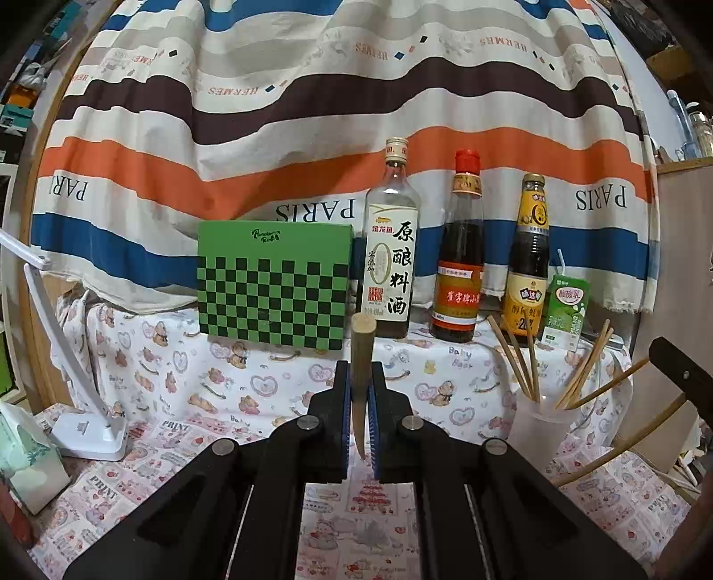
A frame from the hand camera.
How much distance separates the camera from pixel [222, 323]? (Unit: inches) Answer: I'd say 11.4 in.
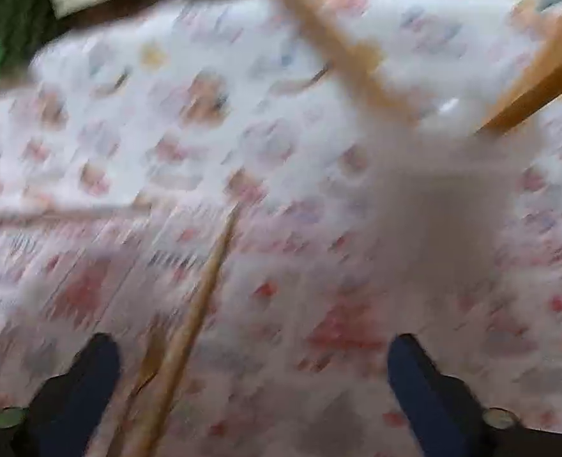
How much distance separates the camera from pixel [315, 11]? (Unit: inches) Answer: I'd say 6.7 in.
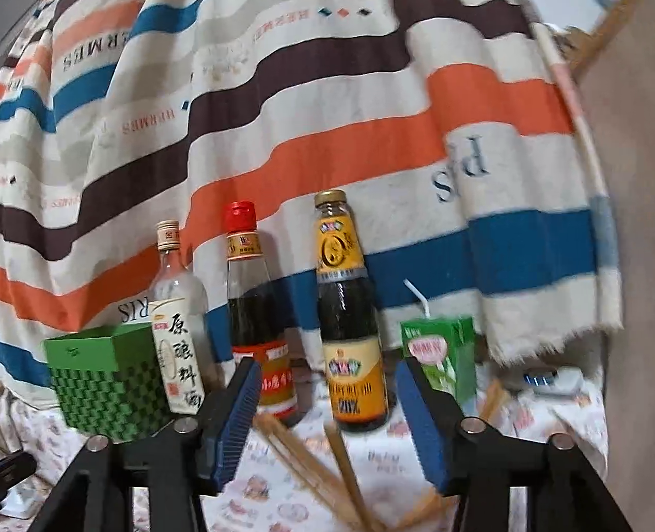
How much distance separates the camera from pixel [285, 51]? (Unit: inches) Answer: I'd say 12.6 in.
